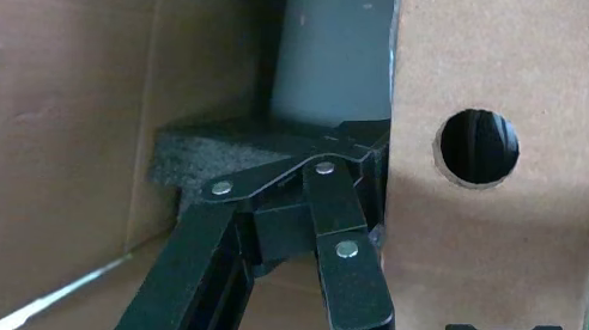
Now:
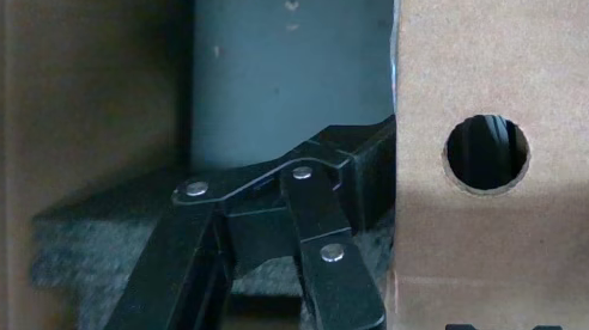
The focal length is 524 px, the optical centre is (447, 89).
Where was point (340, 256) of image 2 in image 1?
on the gripper
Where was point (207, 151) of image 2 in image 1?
[286, 99]
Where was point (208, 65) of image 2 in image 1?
[295, 30]
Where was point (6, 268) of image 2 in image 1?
[137, 162]
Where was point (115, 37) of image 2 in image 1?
out of view
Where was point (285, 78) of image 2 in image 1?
[356, 48]
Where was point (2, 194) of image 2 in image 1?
[142, 104]
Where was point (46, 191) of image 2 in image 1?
[167, 110]
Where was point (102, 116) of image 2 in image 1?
[209, 60]
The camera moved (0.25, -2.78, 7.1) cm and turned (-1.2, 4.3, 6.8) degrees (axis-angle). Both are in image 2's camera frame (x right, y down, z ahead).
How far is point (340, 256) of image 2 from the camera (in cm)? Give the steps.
In image 1: it moves with the camera, so can't triangulate
Depth by eye: about 8.7 cm
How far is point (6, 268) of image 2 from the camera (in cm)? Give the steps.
In image 1: (137, 162)
Lens distortion: too large to triangulate
Depth by eye: about 29.5 cm
